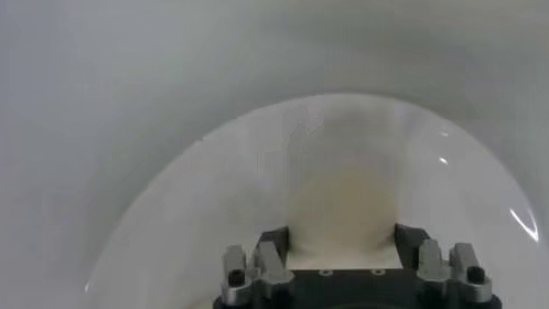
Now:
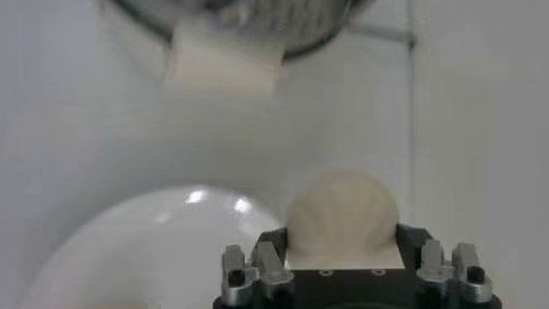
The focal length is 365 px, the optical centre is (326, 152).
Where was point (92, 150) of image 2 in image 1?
[185, 27]
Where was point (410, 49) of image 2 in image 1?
out of view
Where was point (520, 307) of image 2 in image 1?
out of view
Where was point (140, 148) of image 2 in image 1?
[264, 26]
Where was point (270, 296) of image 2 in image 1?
on the gripper
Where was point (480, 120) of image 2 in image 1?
out of view
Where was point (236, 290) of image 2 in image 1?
on the gripper
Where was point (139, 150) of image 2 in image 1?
[262, 30]
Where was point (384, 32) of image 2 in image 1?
out of view
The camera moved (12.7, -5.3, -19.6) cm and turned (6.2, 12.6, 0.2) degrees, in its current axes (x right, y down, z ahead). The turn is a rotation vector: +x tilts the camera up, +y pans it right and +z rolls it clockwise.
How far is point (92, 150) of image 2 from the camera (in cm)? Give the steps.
Match in image 1: (185, 27)
Lens distortion: small
With the camera's turn undone = (185, 27) rotated by (-6.2, -12.6, -0.2) degrees = (89, 59)
Parallax in y = 59 - 150 = -91 px
Pixels from centre = 59 - 152 = -93 px
Depth = (focal length * move down - pixels from centre * move ahead) / parallax = (365 * (-5.3) - (-93) * (-19.6)) / (-91) = (-1934.5 - 1822.8) / (-91) = -3757.3 / (-91) = 41.3 cm
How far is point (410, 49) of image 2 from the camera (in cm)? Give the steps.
Match in image 1: out of view, so can't triangulate
Estimated depth: about 61.6 cm
